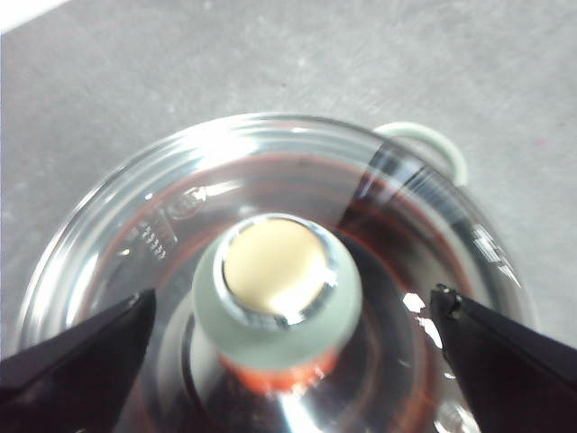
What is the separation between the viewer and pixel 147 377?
26.8 cm

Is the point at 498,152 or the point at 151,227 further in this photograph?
the point at 498,152

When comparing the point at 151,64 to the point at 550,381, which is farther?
the point at 151,64

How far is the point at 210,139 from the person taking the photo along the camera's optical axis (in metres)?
0.249

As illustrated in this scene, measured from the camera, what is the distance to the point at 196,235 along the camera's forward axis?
0.259 meters

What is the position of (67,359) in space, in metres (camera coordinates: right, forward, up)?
(-0.048, 0.087, -0.030)

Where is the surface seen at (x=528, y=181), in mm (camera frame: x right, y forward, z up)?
(227, 399, 34)

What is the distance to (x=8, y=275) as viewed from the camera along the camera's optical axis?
357mm

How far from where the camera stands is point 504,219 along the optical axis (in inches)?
14.98

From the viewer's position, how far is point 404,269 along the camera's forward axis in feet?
0.862

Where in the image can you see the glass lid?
(270, 180)

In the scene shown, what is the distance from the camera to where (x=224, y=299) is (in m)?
0.150

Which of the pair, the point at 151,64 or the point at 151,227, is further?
the point at 151,64

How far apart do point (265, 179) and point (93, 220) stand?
4.01 inches

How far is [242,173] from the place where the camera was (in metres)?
0.257

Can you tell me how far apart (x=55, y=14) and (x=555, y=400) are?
0.629 m

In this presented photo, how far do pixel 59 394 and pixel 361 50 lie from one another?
47.9 centimetres

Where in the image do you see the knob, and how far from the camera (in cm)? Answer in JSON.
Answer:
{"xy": [277, 290], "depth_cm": 14.9}

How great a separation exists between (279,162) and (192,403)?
173 mm
